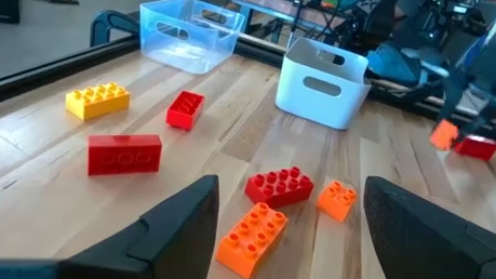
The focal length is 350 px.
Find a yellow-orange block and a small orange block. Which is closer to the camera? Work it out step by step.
Yellow-orange block: at (98, 101), depth ~ 39.5 cm
Small orange block: at (339, 198), depth ~ 35.4 cm
Comparison: 35.4 < 39.5
Answer: small orange block
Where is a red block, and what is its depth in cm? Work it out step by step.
Location: (120, 153)
Edges: (88, 155), (160, 155)
Size in the image = 160 - 88 = 72 px
True size ~ 6.3 cm
Distance from the camera = focal length * true size / size in the image = 350 * 6.3 / 72 = 30.6 cm
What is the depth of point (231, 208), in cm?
32.8
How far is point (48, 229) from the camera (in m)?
0.256
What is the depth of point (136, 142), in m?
0.324
